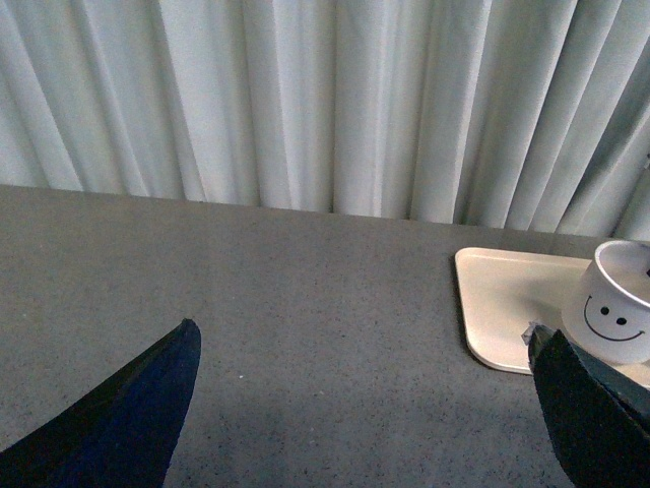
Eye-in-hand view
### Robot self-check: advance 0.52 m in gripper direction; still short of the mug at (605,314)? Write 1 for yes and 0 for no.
0

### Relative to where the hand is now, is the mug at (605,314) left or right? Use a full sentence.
The mug at (605,314) lies to the gripper's right.

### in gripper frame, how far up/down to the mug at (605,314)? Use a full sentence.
The gripper should go 0.165 m down.

